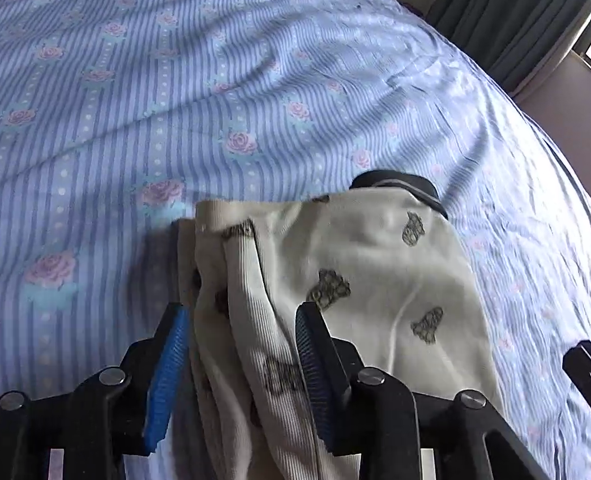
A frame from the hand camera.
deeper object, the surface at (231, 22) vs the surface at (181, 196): surface at (231, 22)
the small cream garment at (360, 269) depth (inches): 6.5
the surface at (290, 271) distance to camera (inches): 6.1
